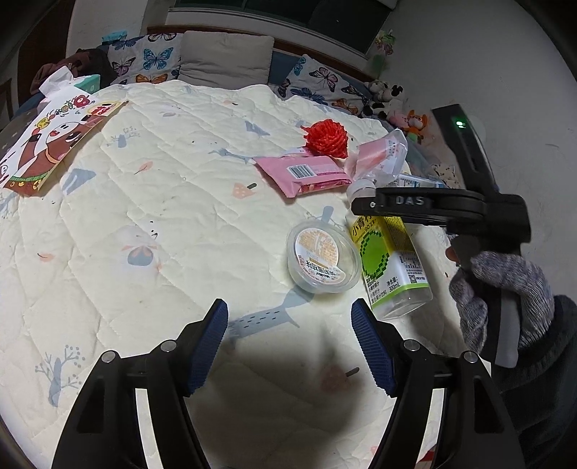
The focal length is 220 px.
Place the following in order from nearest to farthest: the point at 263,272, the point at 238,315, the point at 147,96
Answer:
the point at 238,315
the point at 263,272
the point at 147,96

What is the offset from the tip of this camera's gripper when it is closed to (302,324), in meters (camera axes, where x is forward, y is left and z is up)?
(0.043, -0.012, -0.030)

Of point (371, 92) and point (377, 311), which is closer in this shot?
point (377, 311)

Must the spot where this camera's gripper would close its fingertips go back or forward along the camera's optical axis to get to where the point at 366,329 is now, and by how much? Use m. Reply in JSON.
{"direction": "back", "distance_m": 0.038}

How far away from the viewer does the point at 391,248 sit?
187mm

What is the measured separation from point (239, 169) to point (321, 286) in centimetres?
17.2

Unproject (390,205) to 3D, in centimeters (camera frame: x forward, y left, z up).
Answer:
(15.2, -7.7, 3.0)

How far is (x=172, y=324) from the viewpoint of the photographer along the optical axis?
138 millimetres

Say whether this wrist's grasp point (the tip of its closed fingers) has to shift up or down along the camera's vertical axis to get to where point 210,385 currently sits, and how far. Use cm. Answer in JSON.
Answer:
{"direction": "down", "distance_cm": 6.1}

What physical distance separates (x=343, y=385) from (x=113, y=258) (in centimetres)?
21.9

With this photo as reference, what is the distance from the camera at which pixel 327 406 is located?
0.14 metres

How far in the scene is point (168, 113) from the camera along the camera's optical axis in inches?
11.07

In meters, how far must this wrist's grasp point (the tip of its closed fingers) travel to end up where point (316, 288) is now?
0.04

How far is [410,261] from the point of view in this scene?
0.599 ft

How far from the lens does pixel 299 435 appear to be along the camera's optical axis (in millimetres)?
119

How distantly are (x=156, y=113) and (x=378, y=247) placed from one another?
0.38m

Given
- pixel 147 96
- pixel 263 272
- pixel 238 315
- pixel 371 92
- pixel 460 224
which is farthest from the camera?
pixel 371 92

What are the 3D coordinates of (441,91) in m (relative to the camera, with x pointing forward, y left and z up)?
(0.942, -1.035, 1.031)

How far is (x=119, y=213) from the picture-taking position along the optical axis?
168 millimetres

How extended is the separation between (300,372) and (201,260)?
0.392 feet

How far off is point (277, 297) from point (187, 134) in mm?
254

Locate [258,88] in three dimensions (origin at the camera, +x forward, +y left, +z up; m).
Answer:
(0.410, 0.066, 0.355)

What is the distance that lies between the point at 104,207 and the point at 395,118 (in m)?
1.66

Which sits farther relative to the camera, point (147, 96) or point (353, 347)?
point (147, 96)

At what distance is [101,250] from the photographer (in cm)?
14.3

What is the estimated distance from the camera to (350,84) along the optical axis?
1.26 meters
